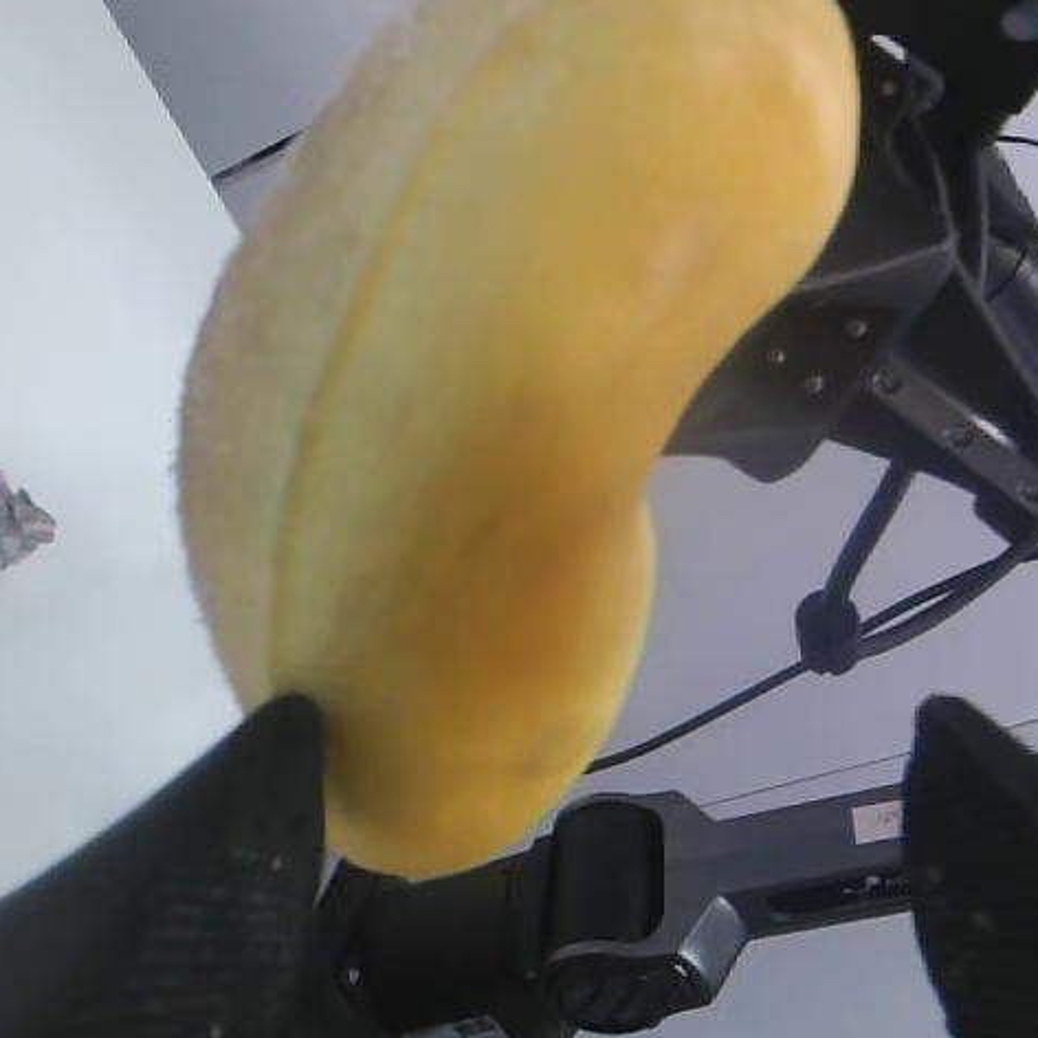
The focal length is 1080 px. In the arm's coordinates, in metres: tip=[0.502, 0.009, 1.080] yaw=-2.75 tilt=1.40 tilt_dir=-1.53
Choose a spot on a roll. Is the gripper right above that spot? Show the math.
Roll: at (531, 396)
Going straight down, the gripper lands at: (483, 812)
Error right in the image ≈ -0.044 m, ignoring height (the point only appears right of the landing spot because of the viewpoint)
Error up in the image ≈ 0.012 m
Image right, in the arm's axes = (cos(yaw), sin(yaw)) = (cos(-2.75), sin(-2.75)) = (-0.924, -0.382)
Image up, in the arm's axes = (-sin(yaw), cos(yaw)) = (0.382, -0.924)
Move = error right · image right + error up · image up = -0.044 · (-0.924, -0.382) + 0.012 · (0.382, -0.924) = (0.045, 0.006) m
Target = tip + move = (0.502, 0.009) + (0.045, 0.006) = (0.547, 0.015) m
Distance to move = √(0.045² + 0.006²) = 0.045 m
Lined up (within 0.02 m)? 0.045 ≥ 0.02, so no
